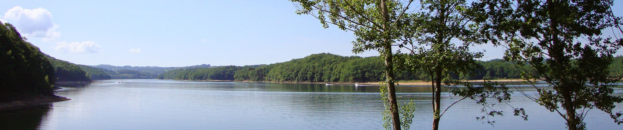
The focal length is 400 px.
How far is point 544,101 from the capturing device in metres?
9.34

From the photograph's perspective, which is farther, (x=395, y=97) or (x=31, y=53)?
(x=31, y=53)

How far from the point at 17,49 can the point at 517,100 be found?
175ft

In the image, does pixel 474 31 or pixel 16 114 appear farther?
pixel 16 114

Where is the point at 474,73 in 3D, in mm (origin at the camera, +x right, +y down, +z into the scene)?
(3850, 203, 9500)

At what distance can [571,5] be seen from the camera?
340 inches

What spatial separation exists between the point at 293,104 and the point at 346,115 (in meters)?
13.1

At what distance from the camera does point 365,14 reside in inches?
438

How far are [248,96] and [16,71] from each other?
96.5ft

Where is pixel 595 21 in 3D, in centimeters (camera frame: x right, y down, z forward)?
(609, -93, 862)

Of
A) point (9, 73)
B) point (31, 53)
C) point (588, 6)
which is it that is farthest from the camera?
point (31, 53)

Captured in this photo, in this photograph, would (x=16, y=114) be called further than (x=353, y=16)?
Yes

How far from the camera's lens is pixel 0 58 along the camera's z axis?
3662 centimetres

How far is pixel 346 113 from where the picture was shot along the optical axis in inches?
1313

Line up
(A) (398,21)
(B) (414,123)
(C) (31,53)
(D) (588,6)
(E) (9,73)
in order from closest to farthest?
(D) (588,6) < (A) (398,21) < (B) (414,123) < (E) (9,73) < (C) (31,53)

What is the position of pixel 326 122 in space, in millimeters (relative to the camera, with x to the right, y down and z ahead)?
(1078, 4040, 28125)

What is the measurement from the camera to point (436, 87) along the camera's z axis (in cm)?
1052

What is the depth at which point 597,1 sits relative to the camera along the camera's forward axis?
8602 mm

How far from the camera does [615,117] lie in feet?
28.9

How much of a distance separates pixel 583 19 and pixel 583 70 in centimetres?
112

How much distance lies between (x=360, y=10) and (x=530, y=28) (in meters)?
4.24

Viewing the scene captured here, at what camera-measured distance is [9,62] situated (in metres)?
38.3

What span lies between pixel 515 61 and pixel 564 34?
3.58 ft
